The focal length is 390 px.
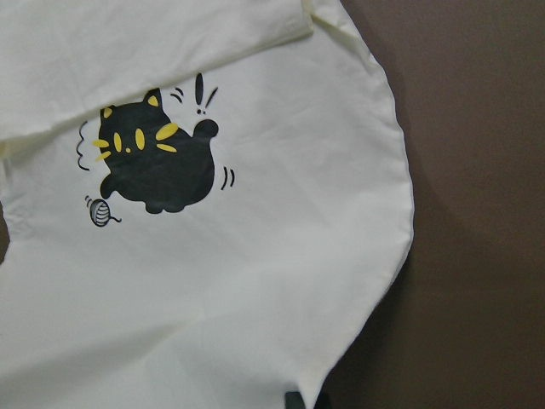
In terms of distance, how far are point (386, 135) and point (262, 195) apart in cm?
11.4

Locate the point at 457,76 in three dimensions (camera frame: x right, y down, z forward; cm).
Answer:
(12.9, -8.9, 27.5)

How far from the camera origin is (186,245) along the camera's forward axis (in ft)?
1.245

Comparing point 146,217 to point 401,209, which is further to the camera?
point 146,217

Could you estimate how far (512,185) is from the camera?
271mm

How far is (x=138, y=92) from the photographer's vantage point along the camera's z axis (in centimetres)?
37.7

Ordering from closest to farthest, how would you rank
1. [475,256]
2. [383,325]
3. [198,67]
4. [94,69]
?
[475,256], [383,325], [198,67], [94,69]

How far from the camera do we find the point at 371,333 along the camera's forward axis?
323mm

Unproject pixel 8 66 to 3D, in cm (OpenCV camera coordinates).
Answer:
(-29.9, -15.4, 44.2)

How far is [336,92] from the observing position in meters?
0.308

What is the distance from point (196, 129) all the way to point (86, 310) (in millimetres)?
232

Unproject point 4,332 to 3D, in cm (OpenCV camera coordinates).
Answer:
(-31.1, 15.0, 45.3)

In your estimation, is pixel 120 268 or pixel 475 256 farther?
pixel 120 268

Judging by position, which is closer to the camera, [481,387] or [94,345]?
[481,387]

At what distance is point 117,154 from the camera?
39.9cm

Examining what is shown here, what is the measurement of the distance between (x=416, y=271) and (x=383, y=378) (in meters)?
0.097

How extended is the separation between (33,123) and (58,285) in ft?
0.603

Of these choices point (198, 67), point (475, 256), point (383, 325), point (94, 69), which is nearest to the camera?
point (475, 256)

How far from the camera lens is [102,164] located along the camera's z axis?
16.11 inches

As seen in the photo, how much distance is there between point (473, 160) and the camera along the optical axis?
27.9 cm

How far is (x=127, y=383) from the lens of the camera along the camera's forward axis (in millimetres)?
373

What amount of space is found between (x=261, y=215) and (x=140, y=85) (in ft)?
0.562

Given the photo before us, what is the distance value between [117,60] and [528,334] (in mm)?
419
